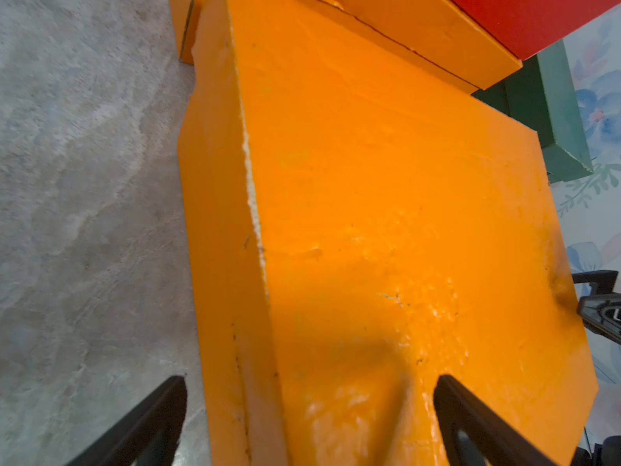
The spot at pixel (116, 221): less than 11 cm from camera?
no
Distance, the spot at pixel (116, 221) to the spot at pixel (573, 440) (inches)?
13.5 in
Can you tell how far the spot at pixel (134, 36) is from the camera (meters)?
0.174 m
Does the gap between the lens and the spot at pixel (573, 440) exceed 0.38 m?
no
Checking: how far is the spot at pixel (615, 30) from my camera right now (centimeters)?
49.8 cm
